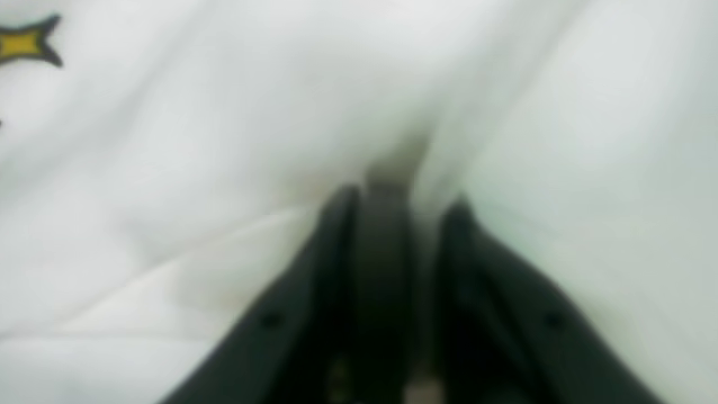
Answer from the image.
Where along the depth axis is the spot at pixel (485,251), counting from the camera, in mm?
I'd estimate 96 mm.

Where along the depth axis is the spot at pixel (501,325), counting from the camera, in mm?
I'd estimate 81 mm.

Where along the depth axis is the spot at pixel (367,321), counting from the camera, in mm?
I'd estimate 93 mm.

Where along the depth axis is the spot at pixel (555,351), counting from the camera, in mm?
I'd estimate 74 mm.

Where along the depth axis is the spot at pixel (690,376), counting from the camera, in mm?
I'd estimate 100 mm.

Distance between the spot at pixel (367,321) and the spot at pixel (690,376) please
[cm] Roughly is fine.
approx 6 cm

